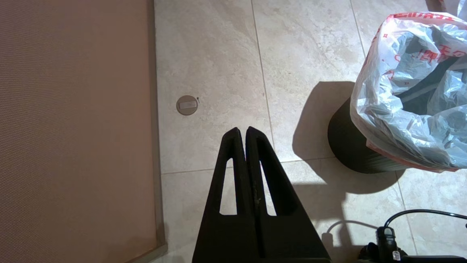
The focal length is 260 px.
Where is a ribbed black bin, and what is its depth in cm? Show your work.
Location: (359, 158)
Edges: (333, 116), (380, 172)
Size in the image = √((380 − 333)² + (172 − 116)²) = 73 px
Actual size ≈ 17.7 cm
Depth = focal length × actual size / size in the image = 260 × 17.7 / 73 = 63.0 cm
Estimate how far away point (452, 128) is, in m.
0.444
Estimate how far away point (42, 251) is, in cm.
25.9
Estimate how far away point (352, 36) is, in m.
0.786
